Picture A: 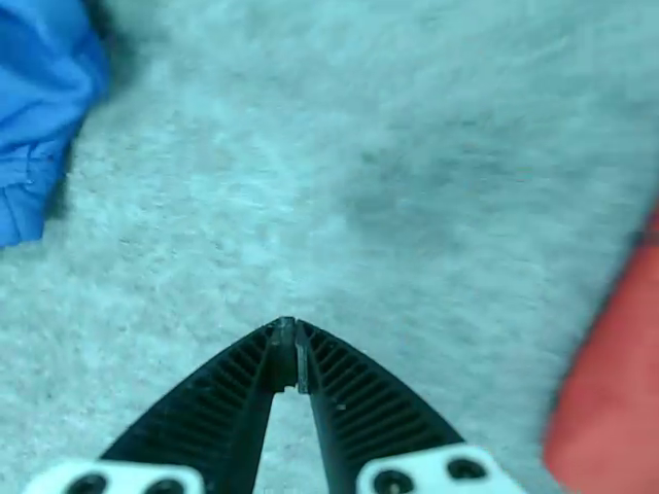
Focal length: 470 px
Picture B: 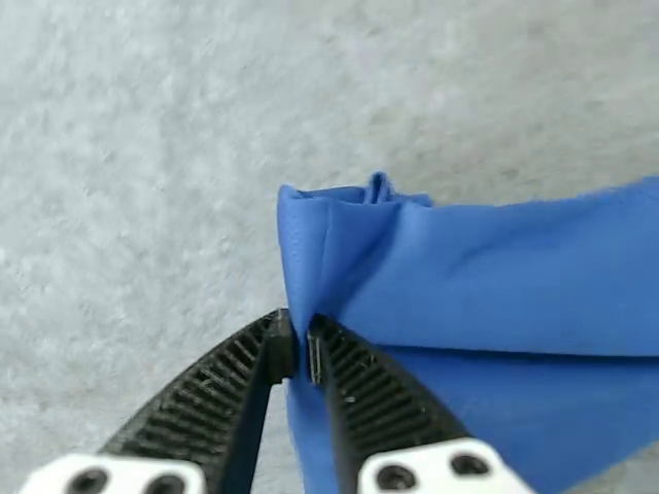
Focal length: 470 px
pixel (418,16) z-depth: 30 cm
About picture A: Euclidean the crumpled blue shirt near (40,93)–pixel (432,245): 12 cm
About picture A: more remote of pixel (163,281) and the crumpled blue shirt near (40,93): pixel (163,281)
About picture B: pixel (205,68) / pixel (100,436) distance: 23 cm
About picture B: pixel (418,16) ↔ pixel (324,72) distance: 7 cm
